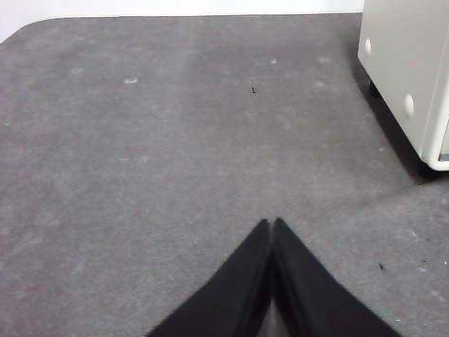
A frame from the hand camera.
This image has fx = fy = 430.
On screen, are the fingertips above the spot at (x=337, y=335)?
Yes.

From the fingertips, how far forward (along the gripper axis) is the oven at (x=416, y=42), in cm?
Measured along the approach axis, the fingertips are short of the oven at (x=416, y=42) by 21.8 centimeters.

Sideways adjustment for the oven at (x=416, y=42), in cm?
Measured sideways from the fingers, the position of the oven at (x=416, y=42) is 10.6 centimeters right.

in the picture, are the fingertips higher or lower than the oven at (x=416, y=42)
In the picture, the fingertips appear lower than the oven at (x=416, y=42).

